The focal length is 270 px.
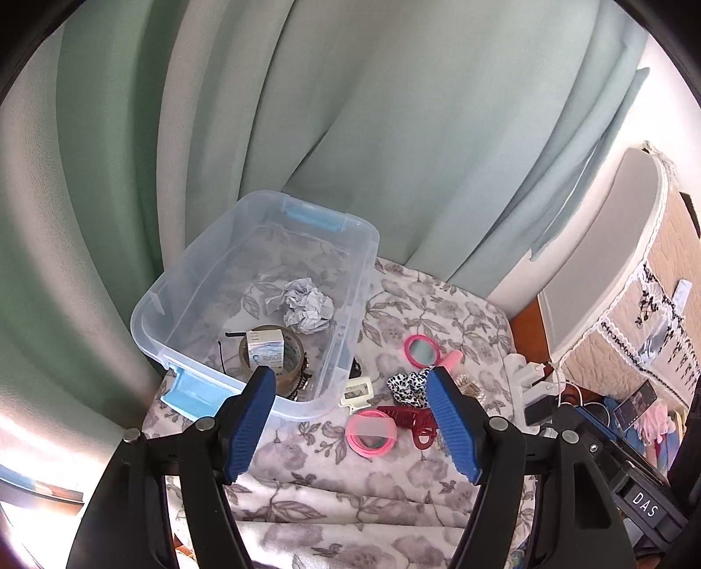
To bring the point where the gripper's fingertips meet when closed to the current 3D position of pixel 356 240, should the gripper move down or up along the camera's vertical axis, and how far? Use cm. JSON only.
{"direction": "up", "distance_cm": 12.6}

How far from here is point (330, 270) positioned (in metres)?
0.54

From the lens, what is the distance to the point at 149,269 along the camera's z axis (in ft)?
1.22

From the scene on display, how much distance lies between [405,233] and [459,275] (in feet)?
0.54

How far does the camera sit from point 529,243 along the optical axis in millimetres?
474

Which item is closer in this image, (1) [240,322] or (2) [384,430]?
(2) [384,430]

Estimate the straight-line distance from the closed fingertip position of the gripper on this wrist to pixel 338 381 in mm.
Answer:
91

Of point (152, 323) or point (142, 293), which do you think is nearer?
point (152, 323)

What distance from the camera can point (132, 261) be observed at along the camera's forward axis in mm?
311

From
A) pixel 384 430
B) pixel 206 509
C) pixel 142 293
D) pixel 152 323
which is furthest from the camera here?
pixel 142 293

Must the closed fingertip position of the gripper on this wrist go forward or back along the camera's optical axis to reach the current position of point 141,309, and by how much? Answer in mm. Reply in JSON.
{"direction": "forward", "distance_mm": 65}

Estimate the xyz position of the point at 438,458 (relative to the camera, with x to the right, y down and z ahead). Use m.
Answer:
(0.134, 0.235, 0.338)

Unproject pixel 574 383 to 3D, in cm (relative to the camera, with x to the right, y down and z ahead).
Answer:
(51.2, 18.7, 43.0)

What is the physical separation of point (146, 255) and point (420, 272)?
55.7 cm

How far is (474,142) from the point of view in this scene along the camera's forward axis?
1.159 feet

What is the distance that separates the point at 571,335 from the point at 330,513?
51.4cm

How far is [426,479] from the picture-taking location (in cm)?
31.2

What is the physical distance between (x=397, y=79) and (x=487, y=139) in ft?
0.57

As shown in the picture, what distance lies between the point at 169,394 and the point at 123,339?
121 millimetres

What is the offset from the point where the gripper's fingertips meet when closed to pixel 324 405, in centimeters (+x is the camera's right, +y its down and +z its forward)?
(-1.8, 4.7, 6.7)

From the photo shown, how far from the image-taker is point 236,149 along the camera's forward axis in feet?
1.07

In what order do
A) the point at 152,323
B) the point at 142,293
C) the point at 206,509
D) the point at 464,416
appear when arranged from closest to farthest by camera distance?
1. the point at 206,509
2. the point at 464,416
3. the point at 152,323
4. the point at 142,293

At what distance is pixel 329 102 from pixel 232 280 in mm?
350

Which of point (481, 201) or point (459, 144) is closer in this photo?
point (459, 144)

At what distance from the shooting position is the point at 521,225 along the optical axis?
17.01 inches

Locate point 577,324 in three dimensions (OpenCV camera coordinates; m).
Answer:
(0.440, 0.045, 0.378)

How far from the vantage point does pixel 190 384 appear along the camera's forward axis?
0.20m
